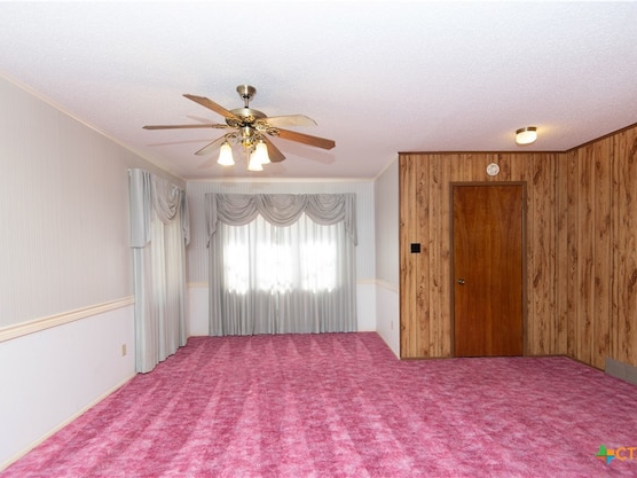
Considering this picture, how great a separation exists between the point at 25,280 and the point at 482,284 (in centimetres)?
432

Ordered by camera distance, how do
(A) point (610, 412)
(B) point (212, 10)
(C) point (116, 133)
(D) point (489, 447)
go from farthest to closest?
(C) point (116, 133) → (A) point (610, 412) → (D) point (489, 447) → (B) point (212, 10)

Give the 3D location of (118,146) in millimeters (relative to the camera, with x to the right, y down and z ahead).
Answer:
(-2040, -949, 3575)

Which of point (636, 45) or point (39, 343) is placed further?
point (39, 343)

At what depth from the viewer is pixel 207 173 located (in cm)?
511

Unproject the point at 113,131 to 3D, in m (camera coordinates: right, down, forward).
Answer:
(-1.91, -1.01, 3.28)

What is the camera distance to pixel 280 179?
216 inches

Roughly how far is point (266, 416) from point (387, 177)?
3292 millimetres

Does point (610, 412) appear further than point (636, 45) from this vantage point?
Yes

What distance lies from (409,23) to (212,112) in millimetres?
1698

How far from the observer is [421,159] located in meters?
4.11

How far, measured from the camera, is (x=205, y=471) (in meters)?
2.10

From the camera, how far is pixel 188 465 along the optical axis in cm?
215

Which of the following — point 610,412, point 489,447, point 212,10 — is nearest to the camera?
point 212,10

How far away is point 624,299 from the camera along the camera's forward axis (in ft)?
10.9

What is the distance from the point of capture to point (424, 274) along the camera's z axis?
13.5ft

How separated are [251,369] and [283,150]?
248 centimetres

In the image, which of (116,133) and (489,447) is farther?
(116,133)

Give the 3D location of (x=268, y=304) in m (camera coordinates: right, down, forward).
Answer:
(-0.78, 1.03, 5.46)

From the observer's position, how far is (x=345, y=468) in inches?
82.8

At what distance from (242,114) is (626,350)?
4.12 m

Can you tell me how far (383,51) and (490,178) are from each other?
2.79 metres

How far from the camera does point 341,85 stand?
2343 mm
